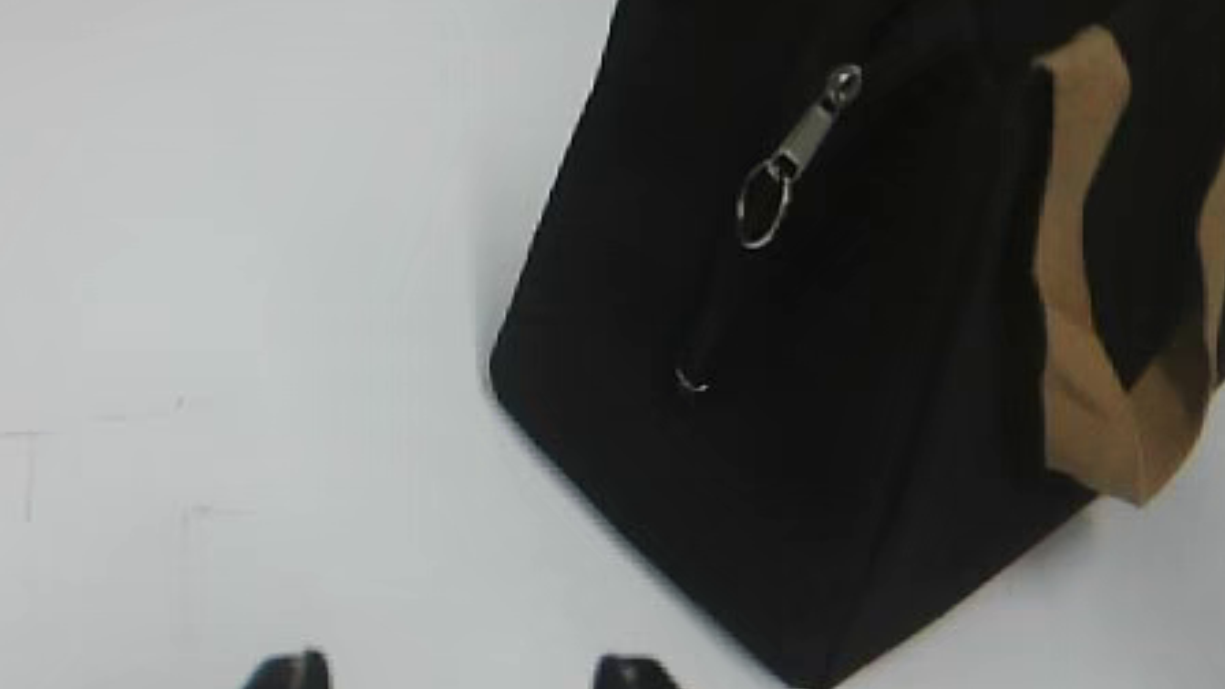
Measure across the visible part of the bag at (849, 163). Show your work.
Actual size ≈ 18.6 cm
Edge pixels: (614, 22), (1215, 385)
Size in pixels = √((1215 − 614)² + (385 − 22)²) = 702 px
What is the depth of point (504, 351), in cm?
43.8
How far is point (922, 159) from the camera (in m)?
0.298
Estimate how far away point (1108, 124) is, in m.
0.303
